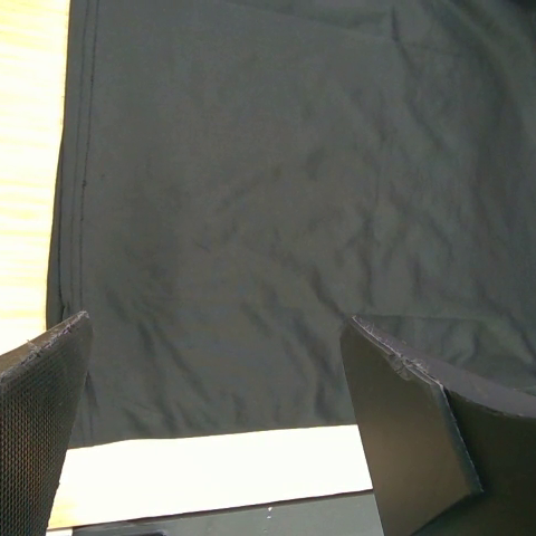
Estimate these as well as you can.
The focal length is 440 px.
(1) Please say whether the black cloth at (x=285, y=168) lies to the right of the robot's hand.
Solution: Yes.
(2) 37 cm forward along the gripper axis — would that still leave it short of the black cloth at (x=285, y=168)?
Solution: No.
